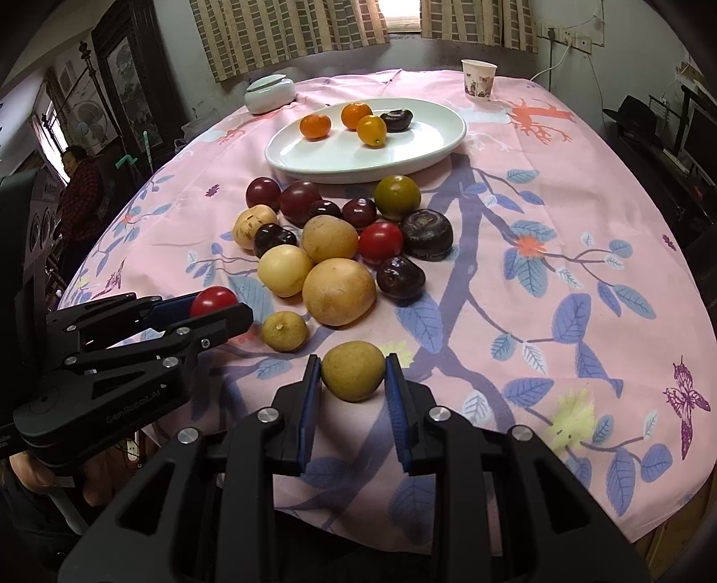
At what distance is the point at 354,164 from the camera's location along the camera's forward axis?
295mm

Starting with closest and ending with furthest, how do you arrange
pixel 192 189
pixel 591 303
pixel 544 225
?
pixel 591 303
pixel 544 225
pixel 192 189

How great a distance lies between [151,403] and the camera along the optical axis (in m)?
0.07

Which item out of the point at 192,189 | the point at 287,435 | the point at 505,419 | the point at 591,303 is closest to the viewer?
the point at 287,435

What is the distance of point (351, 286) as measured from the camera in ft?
0.53

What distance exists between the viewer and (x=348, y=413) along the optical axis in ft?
0.39

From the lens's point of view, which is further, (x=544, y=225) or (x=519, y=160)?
(x=519, y=160)

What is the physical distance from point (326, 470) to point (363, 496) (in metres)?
0.02

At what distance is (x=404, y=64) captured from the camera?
0.90 metres

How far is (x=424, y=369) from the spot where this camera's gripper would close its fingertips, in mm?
44

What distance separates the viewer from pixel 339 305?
160 mm

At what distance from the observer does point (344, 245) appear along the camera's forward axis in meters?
0.19

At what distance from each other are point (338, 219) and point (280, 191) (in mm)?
114

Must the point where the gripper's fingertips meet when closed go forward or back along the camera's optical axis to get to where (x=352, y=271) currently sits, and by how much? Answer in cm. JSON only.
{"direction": "forward", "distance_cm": 3.9}

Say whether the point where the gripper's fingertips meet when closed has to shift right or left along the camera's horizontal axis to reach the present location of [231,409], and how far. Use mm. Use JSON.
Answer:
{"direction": "left", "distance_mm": 70}

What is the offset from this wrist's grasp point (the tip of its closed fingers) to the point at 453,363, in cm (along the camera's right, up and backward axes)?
(5.6, -0.5, -2.0)

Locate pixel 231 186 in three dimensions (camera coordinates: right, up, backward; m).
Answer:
(-0.172, 0.148, -0.336)

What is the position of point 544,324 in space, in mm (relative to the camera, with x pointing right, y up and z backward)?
(123, -21, -148)

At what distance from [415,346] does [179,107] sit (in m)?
1.98

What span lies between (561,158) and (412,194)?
0.24 metres

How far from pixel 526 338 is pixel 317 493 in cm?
14.7

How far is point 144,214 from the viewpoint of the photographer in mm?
364

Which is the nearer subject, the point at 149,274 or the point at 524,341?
the point at 524,341

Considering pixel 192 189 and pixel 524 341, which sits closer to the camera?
pixel 524 341

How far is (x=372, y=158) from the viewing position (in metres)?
0.30

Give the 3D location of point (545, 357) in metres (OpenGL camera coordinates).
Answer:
(0.115, -0.039, -0.135)

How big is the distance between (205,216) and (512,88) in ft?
2.35
